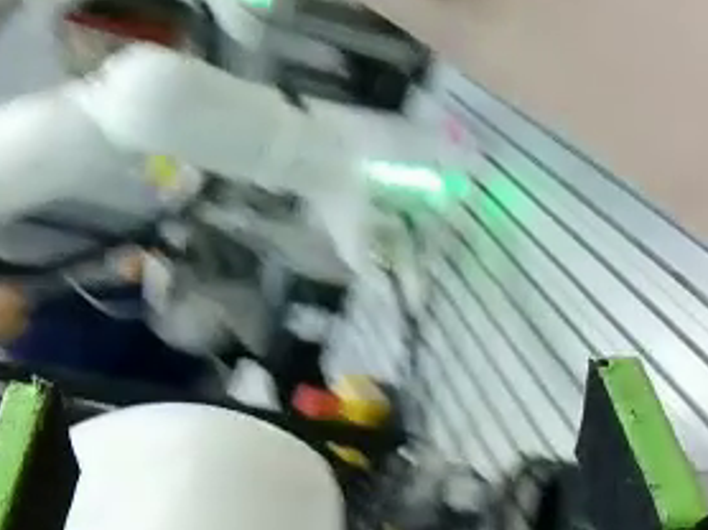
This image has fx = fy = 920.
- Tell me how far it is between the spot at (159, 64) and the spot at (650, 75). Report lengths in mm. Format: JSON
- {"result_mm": 580}
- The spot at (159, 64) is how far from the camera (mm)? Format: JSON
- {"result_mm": 906}
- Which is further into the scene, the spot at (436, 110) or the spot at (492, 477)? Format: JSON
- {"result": "spot at (436, 110)"}
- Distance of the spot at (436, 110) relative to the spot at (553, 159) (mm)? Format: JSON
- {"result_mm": 283}
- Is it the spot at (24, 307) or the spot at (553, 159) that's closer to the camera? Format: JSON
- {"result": "spot at (553, 159)"}
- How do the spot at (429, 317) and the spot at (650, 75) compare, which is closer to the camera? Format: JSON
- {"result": "spot at (650, 75)"}
